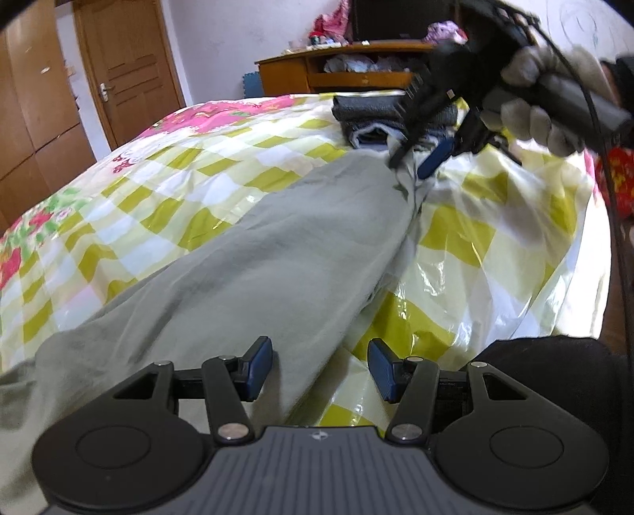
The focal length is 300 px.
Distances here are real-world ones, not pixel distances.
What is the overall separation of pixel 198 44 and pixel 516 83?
307.1 centimetres

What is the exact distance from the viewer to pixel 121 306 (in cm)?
19.5

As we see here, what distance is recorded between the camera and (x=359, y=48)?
1.037m

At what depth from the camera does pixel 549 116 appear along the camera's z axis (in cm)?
14.2

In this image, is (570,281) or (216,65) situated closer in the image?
(570,281)

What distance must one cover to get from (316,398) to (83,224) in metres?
0.470

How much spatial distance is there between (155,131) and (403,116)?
1.121 m

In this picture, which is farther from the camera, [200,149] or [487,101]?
[200,149]

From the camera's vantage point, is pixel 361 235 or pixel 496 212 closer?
pixel 361 235

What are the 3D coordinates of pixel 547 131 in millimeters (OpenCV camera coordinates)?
(164, -103, 147)

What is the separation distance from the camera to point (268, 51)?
5.714 ft

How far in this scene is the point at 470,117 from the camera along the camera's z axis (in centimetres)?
22.9

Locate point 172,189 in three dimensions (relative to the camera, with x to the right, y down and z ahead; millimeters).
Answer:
(-214, -125, 382)

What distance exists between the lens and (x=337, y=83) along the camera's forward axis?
1.199 m

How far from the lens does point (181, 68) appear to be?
7.594 feet

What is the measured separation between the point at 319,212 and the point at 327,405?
15.0cm

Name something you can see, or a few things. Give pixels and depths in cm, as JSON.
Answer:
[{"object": "glossy yellow-checked bedcover", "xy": [495, 246], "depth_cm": 21.9}, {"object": "long grey-green cotton pants", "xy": [254, 254], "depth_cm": 21.0}]

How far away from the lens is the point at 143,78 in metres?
2.032
